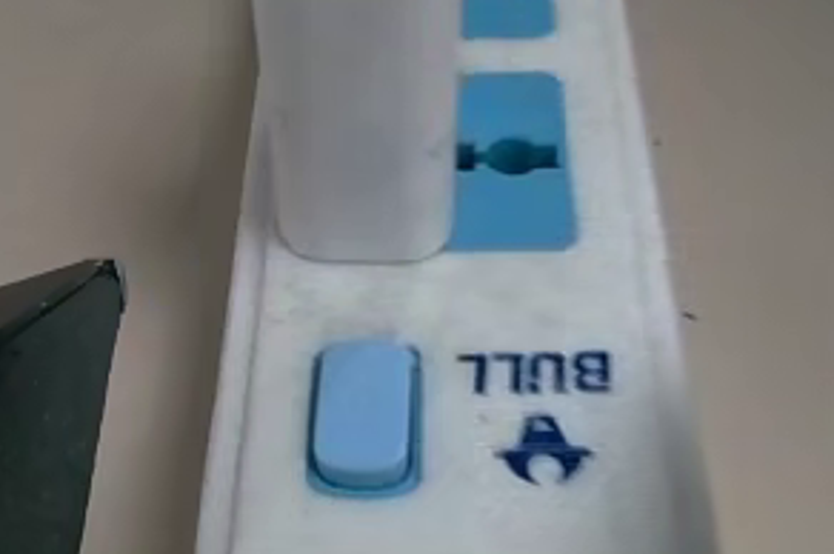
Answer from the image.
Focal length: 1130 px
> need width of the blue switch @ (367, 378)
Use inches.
0.5 inches.
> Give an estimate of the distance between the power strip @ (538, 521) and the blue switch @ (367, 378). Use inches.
1.0 inches.
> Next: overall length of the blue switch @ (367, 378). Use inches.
0.7 inches.
